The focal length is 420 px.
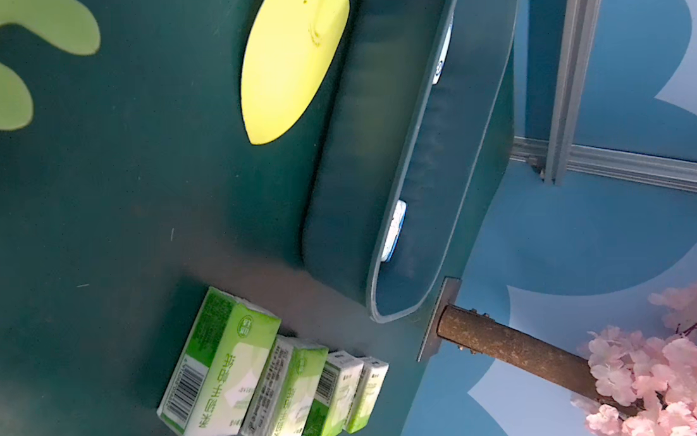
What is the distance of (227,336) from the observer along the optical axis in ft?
0.706

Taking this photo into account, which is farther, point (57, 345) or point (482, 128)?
point (482, 128)

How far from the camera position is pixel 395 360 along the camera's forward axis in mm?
633

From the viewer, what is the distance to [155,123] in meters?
0.169

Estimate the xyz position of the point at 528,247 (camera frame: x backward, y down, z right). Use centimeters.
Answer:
(-95.8, 6.0, 34.4)

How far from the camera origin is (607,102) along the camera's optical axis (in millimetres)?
843

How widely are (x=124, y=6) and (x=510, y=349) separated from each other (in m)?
0.764

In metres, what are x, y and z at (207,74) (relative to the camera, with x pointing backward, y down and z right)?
(-0.188, -0.061, -0.066)

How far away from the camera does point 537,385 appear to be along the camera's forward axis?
86.3 cm

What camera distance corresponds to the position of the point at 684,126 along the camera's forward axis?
842mm

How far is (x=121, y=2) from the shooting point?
5.64 inches

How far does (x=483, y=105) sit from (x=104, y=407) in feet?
1.136

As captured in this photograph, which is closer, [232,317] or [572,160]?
[232,317]

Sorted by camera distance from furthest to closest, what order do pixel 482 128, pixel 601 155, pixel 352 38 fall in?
pixel 601 155 > pixel 482 128 > pixel 352 38

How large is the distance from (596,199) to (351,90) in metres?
0.822

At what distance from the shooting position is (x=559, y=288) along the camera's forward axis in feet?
3.021

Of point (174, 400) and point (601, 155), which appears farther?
point (601, 155)

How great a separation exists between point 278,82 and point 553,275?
835 millimetres

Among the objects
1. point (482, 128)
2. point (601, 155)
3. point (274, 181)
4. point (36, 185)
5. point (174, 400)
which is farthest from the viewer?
point (601, 155)

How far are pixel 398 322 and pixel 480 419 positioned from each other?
0.400 m

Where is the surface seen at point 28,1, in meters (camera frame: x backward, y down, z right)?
(-0.104, -0.057, -0.090)

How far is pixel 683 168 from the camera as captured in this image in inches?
36.00

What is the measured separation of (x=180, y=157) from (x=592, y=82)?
79.4 centimetres
